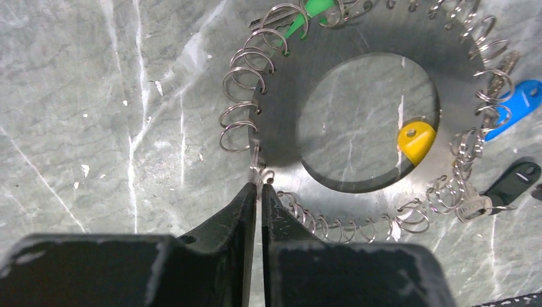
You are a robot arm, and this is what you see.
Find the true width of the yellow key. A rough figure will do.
About 2 centimeters, judging by the image.

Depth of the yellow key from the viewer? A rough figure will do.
It's 17 centimeters away.

